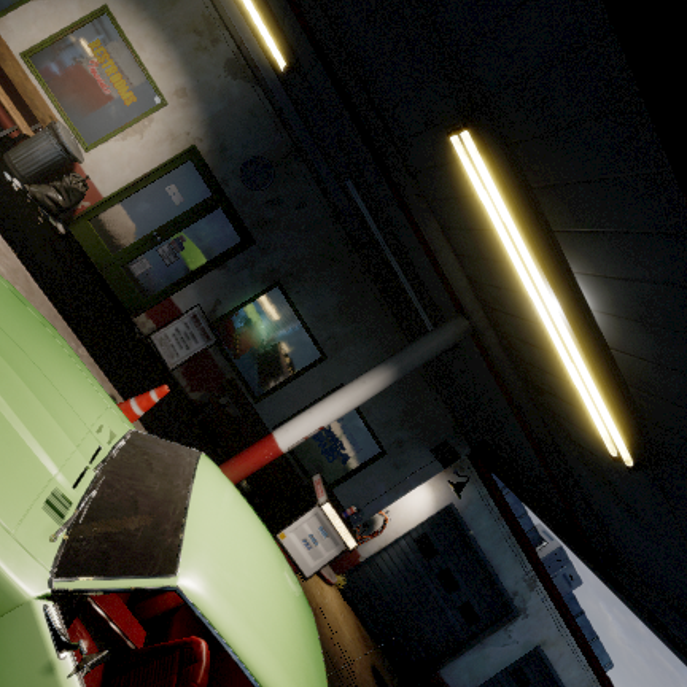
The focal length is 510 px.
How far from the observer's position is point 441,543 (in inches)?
483

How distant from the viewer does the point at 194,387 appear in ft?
30.3

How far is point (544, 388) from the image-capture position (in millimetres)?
5516

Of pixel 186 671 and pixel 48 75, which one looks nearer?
pixel 186 671

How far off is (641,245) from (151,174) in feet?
25.4

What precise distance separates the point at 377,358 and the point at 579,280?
249 inches

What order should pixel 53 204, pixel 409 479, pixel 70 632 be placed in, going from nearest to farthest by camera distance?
pixel 70 632
pixel 53 204
pixel 409 479

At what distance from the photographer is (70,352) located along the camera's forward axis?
3663 millimetres

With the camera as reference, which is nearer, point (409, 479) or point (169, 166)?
point (169, 166)

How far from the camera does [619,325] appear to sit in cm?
348

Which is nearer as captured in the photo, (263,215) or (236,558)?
(236,558)

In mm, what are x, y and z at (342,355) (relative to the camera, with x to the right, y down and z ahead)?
(-28, 186, 9633)

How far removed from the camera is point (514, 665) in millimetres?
13454

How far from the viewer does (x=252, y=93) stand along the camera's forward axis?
27.1 ft

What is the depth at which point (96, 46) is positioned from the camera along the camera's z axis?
7.69 meters

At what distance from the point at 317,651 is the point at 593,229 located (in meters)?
3.25

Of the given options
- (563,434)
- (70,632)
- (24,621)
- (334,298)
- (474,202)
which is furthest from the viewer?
(334,298)

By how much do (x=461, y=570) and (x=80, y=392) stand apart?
11.3m

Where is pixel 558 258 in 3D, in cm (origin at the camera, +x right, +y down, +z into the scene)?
(152, -62, 363)

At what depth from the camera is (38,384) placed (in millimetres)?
2971

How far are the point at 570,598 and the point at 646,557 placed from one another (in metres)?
10.4

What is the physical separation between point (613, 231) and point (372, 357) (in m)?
6.95

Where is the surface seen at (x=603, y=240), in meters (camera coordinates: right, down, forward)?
(1.55, -0.63, 3.07)
